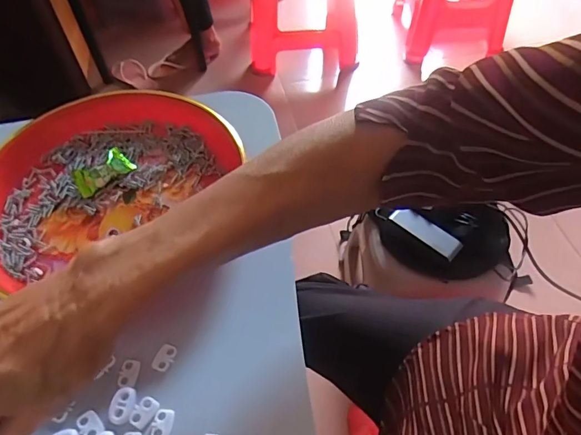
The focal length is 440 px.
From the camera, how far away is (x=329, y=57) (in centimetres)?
167.0

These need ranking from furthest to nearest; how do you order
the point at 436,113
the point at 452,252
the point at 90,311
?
the point at 452,252
the point at 436,113
the point at 90,311

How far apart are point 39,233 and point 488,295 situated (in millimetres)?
701

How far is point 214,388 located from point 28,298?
0.13m

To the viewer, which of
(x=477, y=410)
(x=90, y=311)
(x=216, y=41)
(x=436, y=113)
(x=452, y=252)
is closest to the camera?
(x=90, y=311)

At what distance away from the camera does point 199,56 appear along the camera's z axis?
1.72m

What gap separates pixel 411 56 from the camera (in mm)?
1691

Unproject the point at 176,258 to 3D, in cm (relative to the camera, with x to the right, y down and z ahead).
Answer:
(-6.1, 2.2, 23.7)

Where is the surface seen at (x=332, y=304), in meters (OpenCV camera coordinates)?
(0.055, 0.113, 0.570)

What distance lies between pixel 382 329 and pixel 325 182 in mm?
317

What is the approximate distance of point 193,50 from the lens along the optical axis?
1708 millimetres

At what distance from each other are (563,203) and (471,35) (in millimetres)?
1614

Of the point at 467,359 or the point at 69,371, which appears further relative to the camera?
the point at 467,359

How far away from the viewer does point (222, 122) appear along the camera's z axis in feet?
1.30

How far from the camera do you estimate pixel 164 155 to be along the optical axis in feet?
1.32

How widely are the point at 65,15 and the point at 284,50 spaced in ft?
2.51

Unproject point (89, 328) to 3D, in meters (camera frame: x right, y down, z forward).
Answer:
(-0.102, 0.056, 0.224)

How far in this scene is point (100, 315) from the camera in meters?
0.23

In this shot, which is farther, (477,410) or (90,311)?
(477,410)

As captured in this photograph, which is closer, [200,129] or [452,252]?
[200,129]

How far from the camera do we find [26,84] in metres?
1.51

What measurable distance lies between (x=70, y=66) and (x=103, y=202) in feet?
4.79

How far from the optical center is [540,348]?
0.43 m
